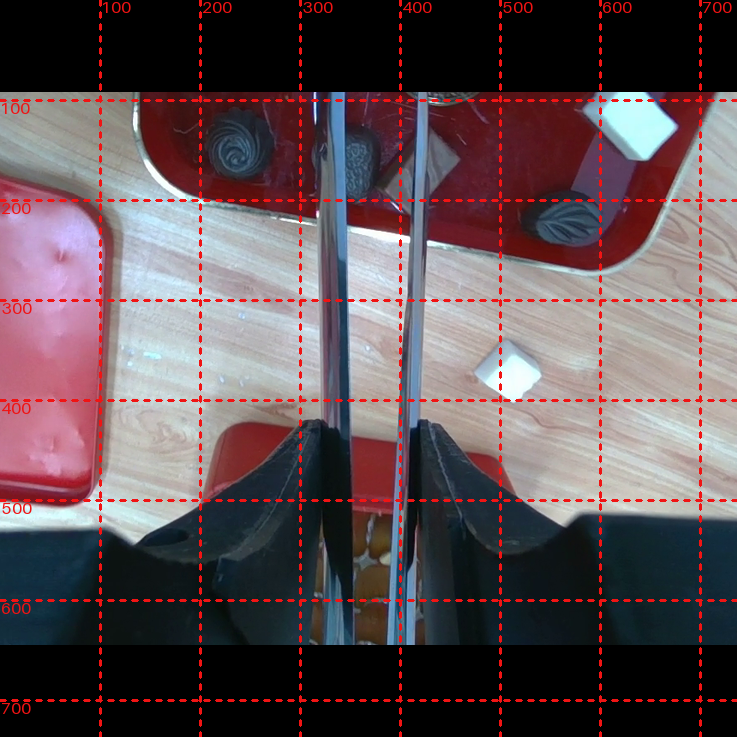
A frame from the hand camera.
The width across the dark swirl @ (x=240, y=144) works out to 1.1 in.
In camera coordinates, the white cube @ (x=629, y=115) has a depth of 9.2 in.
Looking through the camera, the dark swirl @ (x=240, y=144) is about 8.8 in away.
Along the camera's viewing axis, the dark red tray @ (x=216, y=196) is 9.2 in out.
